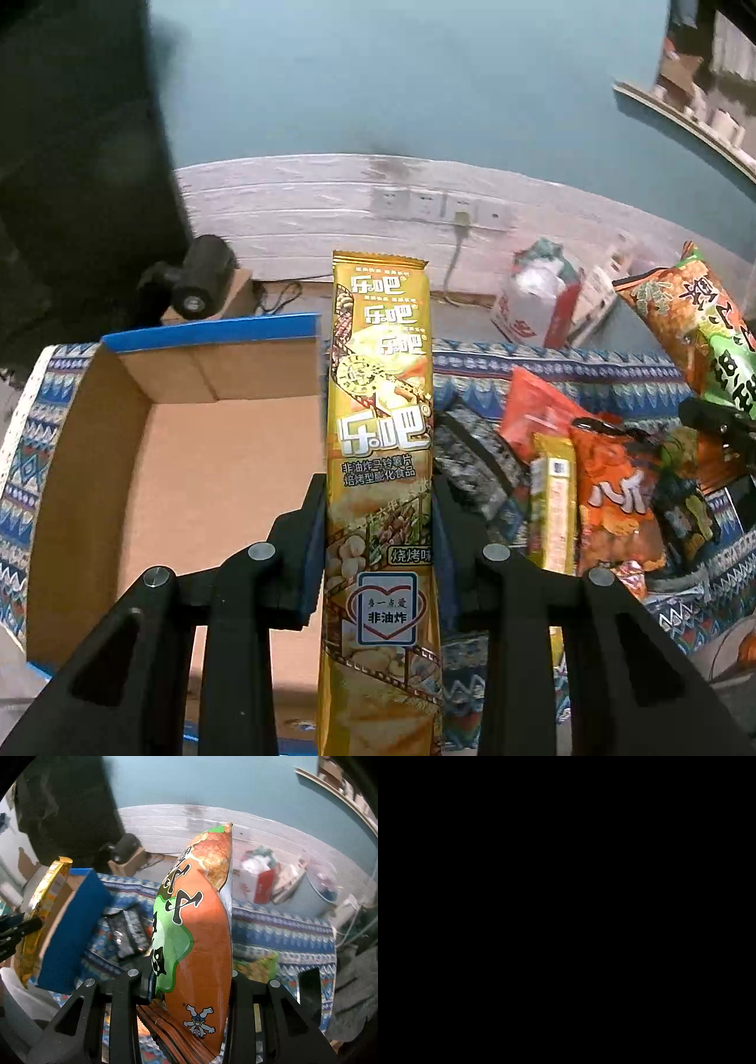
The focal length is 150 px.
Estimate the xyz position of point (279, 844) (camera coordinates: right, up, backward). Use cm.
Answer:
(50.2, 33.5, -58.2)

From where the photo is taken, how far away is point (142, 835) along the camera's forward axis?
90.2 centimetres

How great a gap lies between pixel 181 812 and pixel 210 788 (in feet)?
0.719

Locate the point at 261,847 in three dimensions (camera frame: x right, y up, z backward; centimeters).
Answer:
(37.7, 29.5, -58.0)

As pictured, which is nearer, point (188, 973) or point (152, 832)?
point (188, 973)

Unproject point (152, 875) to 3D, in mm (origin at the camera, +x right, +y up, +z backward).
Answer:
(-201, 227, -946)

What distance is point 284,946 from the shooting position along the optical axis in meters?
0.267

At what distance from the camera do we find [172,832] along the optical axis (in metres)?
0.809

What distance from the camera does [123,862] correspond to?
86.8 centimetres

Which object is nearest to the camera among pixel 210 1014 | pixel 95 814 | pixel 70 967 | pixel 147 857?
pixel 210 1014

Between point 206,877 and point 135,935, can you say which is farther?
point 135,935

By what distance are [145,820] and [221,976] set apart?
0.976 metres

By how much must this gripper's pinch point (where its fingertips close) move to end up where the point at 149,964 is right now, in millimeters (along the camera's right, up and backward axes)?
(-22, 2, 42)

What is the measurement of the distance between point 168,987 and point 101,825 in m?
0.994

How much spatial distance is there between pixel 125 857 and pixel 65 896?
1.785 ft

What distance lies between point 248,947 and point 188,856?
0.263 meters

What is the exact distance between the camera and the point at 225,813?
23.29 inches

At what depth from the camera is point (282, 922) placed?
0.282m

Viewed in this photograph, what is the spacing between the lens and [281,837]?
54.7 centimetres

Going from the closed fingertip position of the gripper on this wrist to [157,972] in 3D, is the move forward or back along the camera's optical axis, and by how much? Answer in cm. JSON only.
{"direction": "back", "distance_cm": 5.0}

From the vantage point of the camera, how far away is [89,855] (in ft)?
2.393

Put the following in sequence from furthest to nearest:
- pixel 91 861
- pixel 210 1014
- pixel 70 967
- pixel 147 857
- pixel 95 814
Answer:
1. pixel 147 857
2. pixel 91 861
3. pixel 95 814
4. pixel 70 967
5. pixel 210 1014

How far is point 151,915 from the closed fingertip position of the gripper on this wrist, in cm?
21.9

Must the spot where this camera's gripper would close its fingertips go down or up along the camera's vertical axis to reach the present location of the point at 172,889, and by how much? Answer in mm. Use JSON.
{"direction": "up", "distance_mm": 48}

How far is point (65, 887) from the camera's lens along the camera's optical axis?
395mm

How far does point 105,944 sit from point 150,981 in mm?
270

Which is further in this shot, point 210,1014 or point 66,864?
point 66,864
